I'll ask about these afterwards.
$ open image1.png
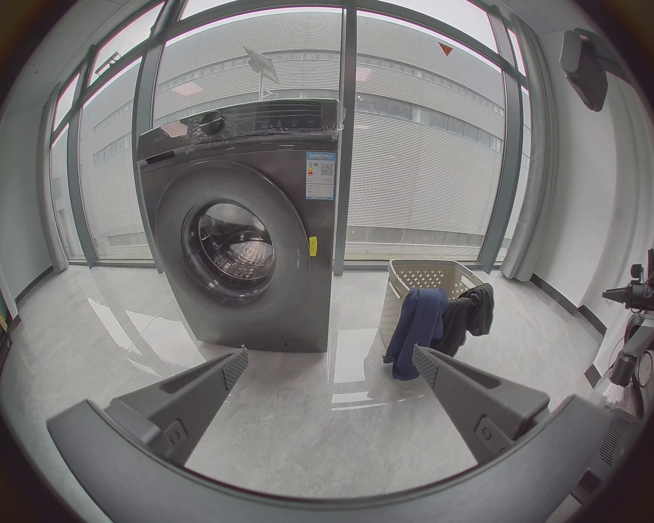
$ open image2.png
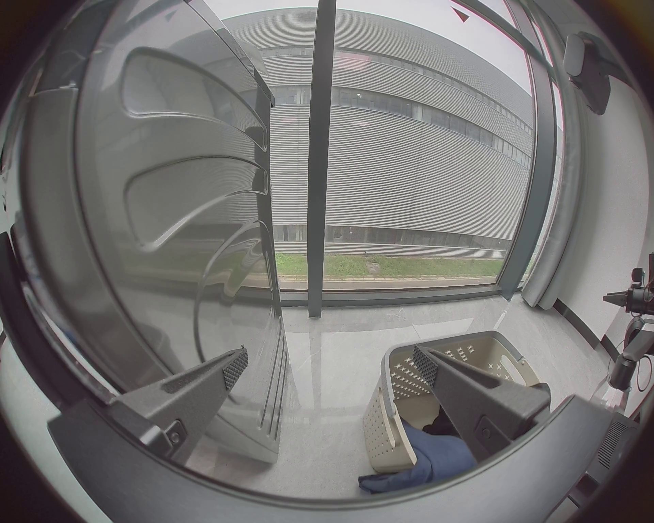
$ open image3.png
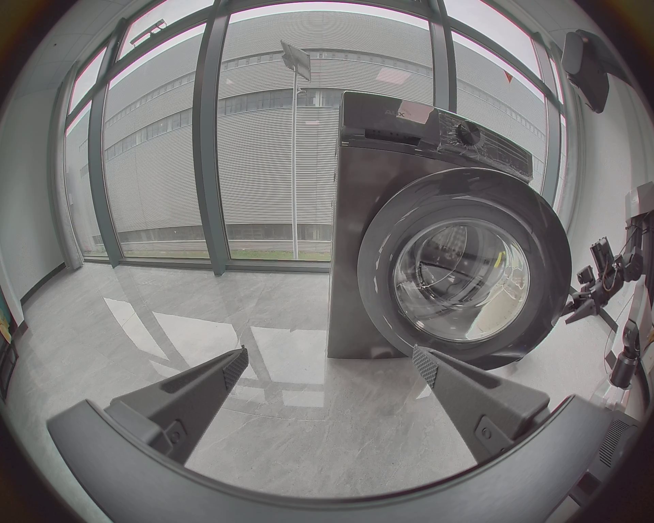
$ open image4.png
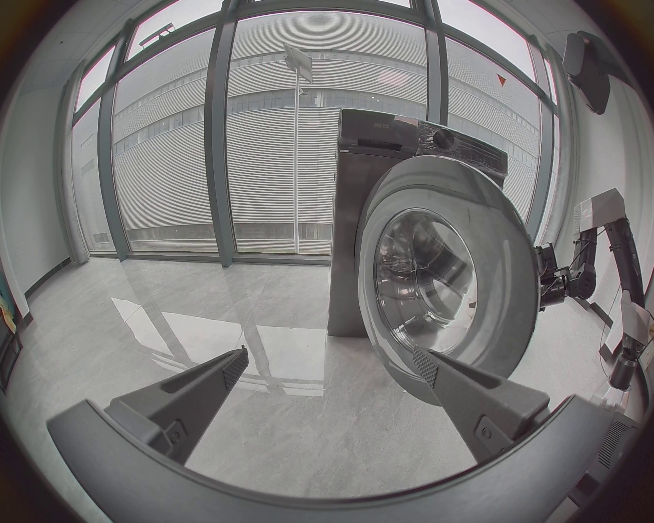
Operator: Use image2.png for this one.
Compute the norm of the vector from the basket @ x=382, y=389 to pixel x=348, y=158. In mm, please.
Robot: 805 millimeters
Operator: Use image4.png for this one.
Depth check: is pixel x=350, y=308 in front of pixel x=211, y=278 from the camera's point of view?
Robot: yes
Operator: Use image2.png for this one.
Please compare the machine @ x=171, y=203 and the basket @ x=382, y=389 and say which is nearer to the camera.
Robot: the machine
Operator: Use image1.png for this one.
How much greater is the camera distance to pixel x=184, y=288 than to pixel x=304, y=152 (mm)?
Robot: 142 millimeters
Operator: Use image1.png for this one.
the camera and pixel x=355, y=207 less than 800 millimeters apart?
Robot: no
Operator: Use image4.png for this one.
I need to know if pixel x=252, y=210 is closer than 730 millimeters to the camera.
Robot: no
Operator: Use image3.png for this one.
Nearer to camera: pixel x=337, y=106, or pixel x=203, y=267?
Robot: pixel x=337, y=106
